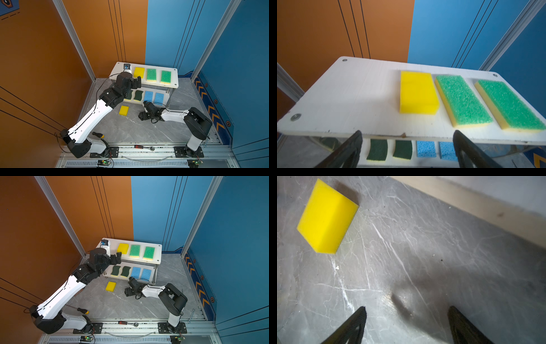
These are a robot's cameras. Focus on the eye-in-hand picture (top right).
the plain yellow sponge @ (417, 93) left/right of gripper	right
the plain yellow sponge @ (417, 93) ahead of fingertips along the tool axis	8.7 cm
